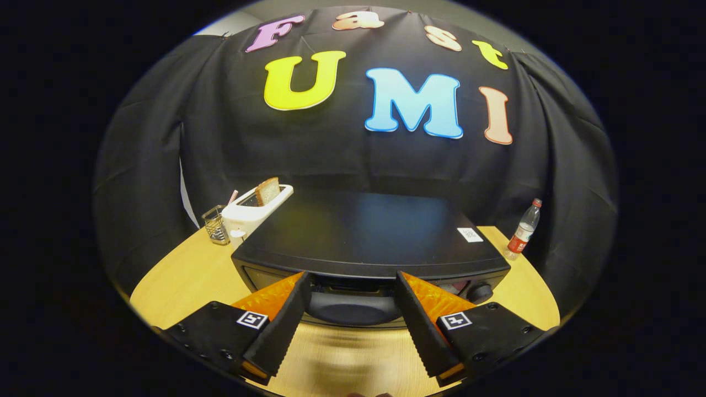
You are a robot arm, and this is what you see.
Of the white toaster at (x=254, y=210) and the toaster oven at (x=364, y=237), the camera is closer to the toaster oven.
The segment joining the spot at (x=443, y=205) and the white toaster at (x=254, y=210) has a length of 0.360 metres.
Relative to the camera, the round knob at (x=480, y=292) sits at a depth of 0.138 metres.
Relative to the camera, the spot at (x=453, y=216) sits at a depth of 0.261 metres.
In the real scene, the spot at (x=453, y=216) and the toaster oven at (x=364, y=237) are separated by 0.162 metres, point to point.
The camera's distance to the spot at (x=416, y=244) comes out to 0.190 metres.
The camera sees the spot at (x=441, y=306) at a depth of 0.079 metres.
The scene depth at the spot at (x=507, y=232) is 0.667 metres.
